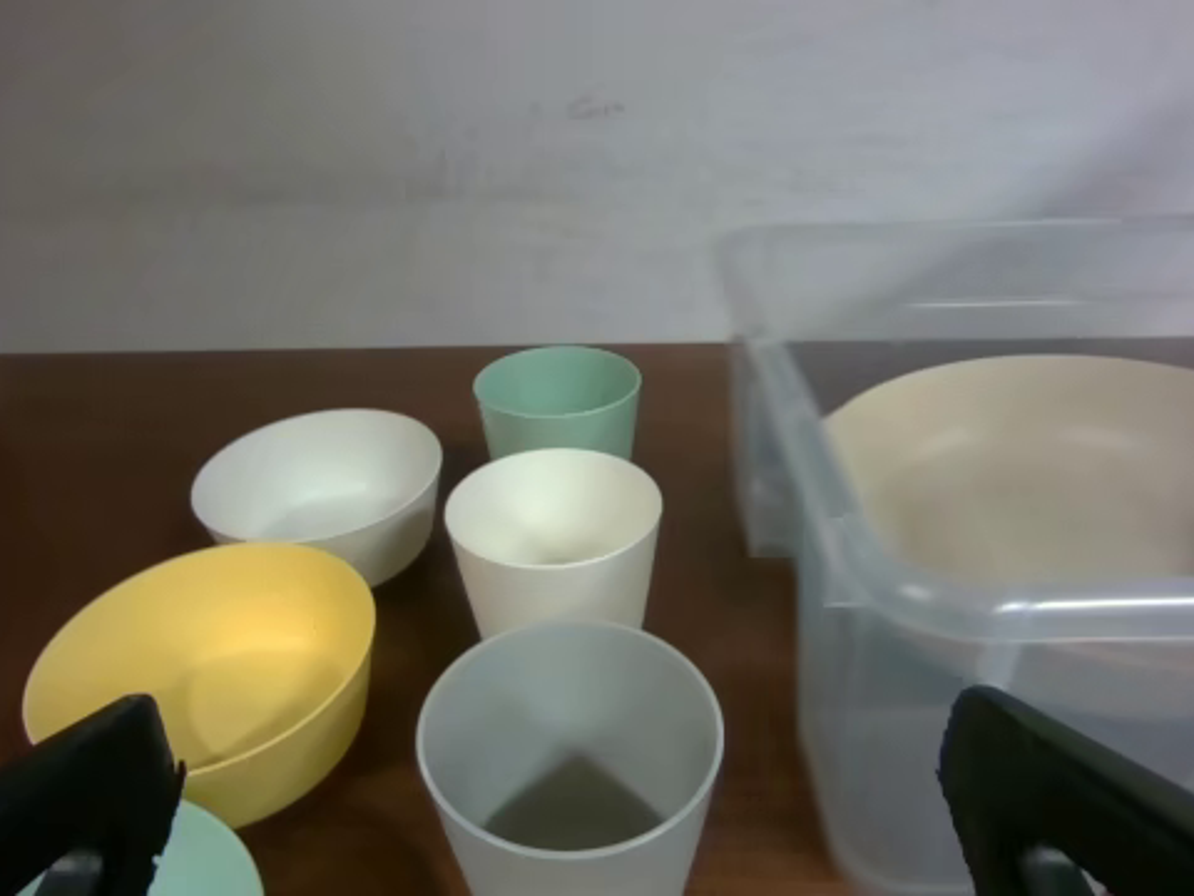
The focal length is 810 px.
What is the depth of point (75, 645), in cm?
30.0
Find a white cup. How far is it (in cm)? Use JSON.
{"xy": [550, 513], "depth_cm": 33.1}
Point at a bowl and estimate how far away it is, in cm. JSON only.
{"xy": [230, 633], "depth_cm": 34.2}
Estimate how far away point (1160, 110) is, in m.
0.524
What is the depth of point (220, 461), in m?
0.409
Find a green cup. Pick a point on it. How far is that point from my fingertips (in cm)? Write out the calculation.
Where the fingertips would meet: pixel (560, 736), depth ≈ 9.5 cm
Green cup: pixel (555, 394), depth ≈ 41.0 cm
Ahead = object depth − fingertip depth = 41.0 − 9.5 = 31.5 cm
Right of the fingertips ≈ -0.6 cm
Down from the fingertips ≈ -6.2 cm
Straight-line distance = √(ahead² + right² + down²) = √(31.5² + (-0.6)² + (-6.2)²) = 32.1 cm
